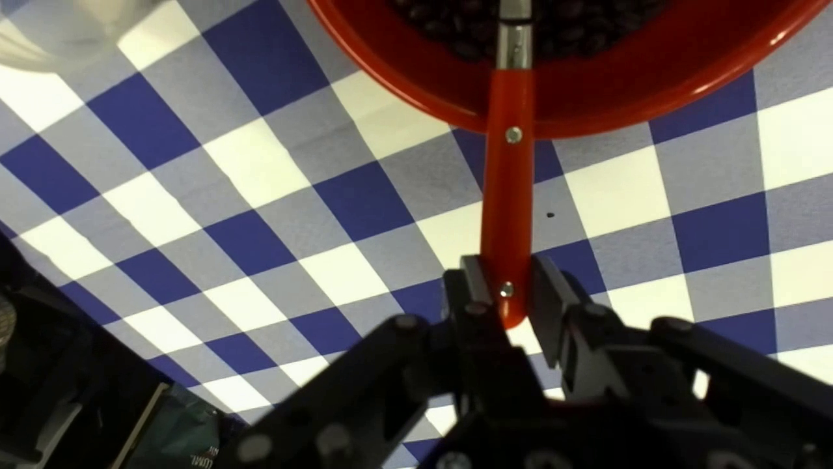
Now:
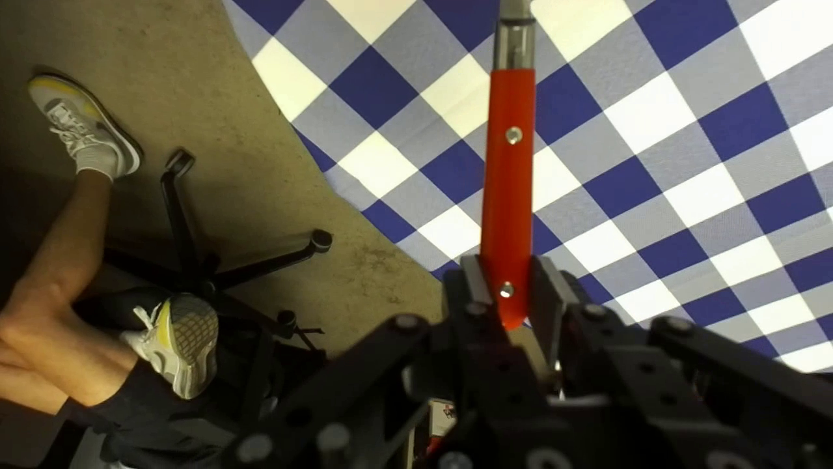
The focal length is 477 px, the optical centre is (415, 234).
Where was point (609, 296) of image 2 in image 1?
hidden
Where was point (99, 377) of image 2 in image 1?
out of view
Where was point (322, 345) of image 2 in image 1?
hidden
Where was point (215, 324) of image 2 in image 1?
[10, 320]
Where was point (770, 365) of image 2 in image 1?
on the gripper
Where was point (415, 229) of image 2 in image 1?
[121, 318]
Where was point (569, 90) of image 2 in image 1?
[262, 234]
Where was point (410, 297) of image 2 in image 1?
hidden
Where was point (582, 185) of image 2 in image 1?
[290, 320]
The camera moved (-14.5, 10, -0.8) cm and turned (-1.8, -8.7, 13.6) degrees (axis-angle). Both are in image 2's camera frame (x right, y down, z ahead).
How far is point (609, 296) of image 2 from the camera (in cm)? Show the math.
Match in image 1: hidden, so can't triangulate
Depth by eye ≈ 43.6 cm
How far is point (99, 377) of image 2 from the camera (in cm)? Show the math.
Match in image 1: out of view, so can't triangulate
Depth by eye ≈ 92.8 cm
